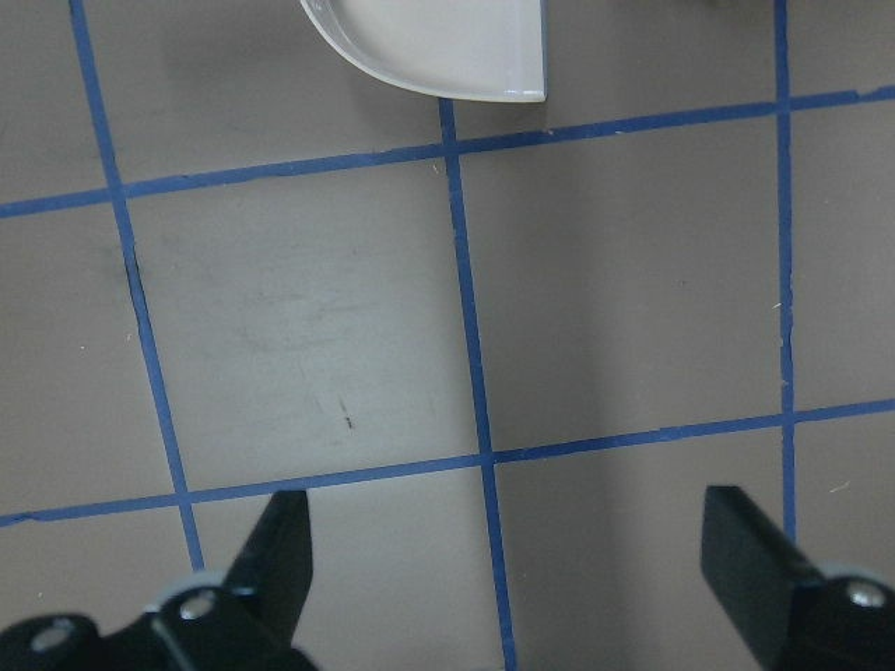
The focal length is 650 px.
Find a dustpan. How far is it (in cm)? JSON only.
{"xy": [435, 44], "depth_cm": 44.3}
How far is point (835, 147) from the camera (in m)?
0.469
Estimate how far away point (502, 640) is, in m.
0.550
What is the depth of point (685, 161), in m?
0.468
